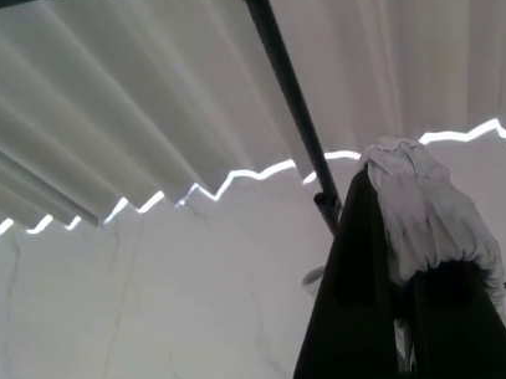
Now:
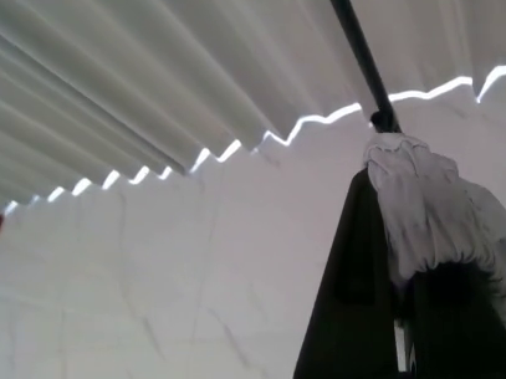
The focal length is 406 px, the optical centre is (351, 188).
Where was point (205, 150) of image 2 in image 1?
[123, 200]
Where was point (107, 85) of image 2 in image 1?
[10, 127]
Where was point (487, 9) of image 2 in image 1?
[418, 82]
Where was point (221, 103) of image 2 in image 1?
[146, 153]
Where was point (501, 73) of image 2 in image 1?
[429, 140]
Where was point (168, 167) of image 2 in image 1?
[77, 216]
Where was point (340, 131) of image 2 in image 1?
[273, 187]
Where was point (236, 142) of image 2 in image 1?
[159, 193]
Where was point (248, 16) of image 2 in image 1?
[182, 70]
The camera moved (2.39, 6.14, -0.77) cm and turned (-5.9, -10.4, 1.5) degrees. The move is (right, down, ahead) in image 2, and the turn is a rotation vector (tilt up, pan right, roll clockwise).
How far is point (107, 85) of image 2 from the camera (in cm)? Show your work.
In image 1: (10, 127)
Lens distortion: too large to triangulate
Depth by eye ≈ 147.1 cm
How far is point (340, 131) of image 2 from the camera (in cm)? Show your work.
In image 1: (273, 187)
Lens distortion: small
Corrected for the turn = (273, 187) rotated by (5.9, 10.4, -1.5) degrees = (347, 146)
Shift in y = 146 − 131 = 15 px
Pixels from centre = 146 − 188 = -42 px
Depth = (focal length × move down − pixels from centre × move ahead) / shift = (406 × 6.14 − (-42) × (-0.77)) / 15 = (2492.84 − 32.34) / 15 = 2460.5 / 15 = 164.0 cm
